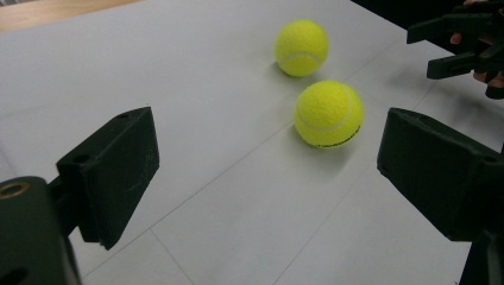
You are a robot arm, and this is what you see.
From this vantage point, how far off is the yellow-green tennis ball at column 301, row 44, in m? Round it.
About 0.29 m from the camera.
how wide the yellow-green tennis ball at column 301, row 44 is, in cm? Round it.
Probably around 6 cm.
